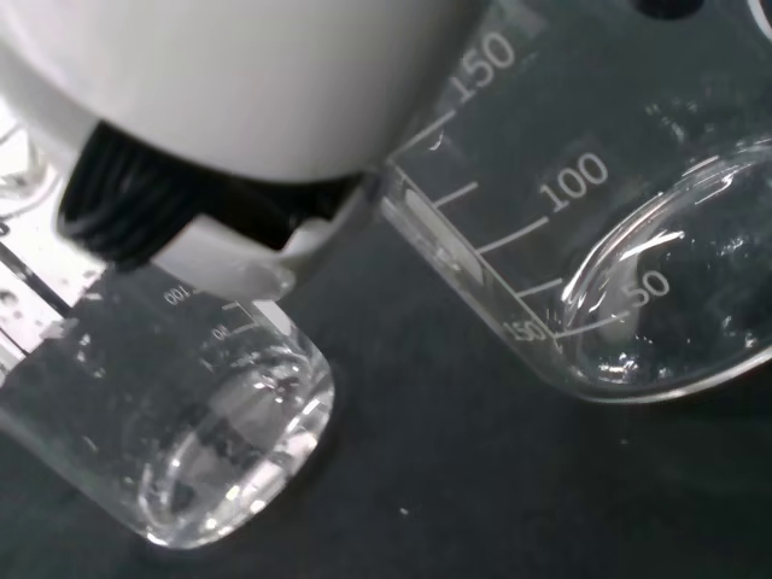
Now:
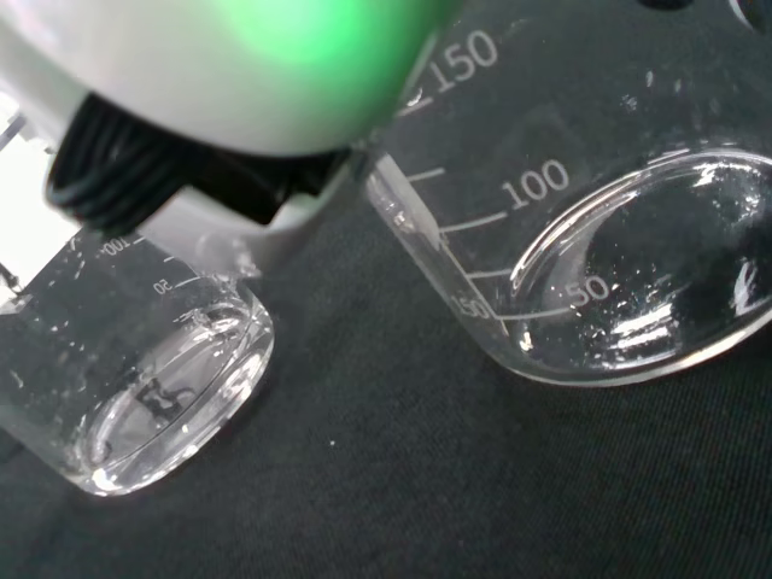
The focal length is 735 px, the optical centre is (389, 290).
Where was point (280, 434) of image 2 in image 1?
[351, 493]
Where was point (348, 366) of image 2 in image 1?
[417, 420]
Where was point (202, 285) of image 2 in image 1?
[257, 331]
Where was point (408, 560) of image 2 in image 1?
out of view
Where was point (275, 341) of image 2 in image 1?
[337, 391]
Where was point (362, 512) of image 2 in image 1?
out of view
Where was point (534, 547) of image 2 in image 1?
out of view
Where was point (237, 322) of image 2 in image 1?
[296, 369]
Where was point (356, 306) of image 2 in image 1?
[419, 355]
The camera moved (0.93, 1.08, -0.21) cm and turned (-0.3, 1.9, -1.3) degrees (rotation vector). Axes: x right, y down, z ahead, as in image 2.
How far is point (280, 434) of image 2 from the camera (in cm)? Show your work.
In image 1: (351, 493)
Lens distortion: small
Without the rotation = (351, 493) rotated by (0.3, -1.9, 1.3) degrees = (322, 488)
Parallax in y = 488 − 434 = 54 px
Pixels from centre = 488 − 290 = 198 px
Depth = (focal length × move down − pixels from centre × move ahead) / parallax = (735 × 1.08 − 198 × (-0.21)) / 54 = (793.8 − (-41.58)) / 54 = 835.38 / 54 = 15.5 cm
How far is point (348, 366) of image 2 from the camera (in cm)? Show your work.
In image 1: (417, 420)
Lens distortion: small
Without the rotation = (417, 420) rotated by (0.3, -1.9, 1.3) degrees = (390, 416)
Parallax in y = 416 − 366 = 50 px
Pixels from centre = 416 − 290 = 126 px
Depth = (focal length × move down − pixels from centre × move ahead) / parallax = (735 × 1.08 − 126 × (-0.21)) / 50 = (793.8 − (-26.46)) / 50 = 820.26 / 50 = 16.4 cm
